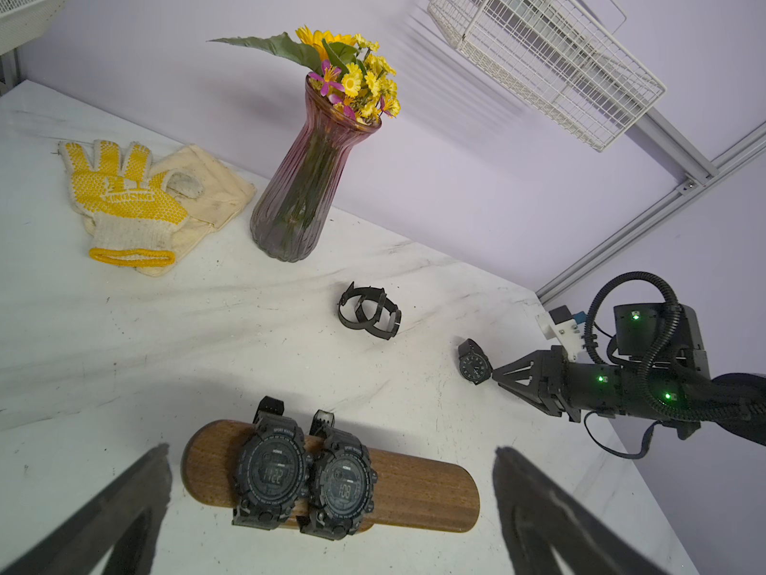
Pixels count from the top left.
[INFO] offset to the wooden stand at column 427, row 496, gripper frame: right: 7.8 cm; down: 18.6 cm; forward: 10.6 cm
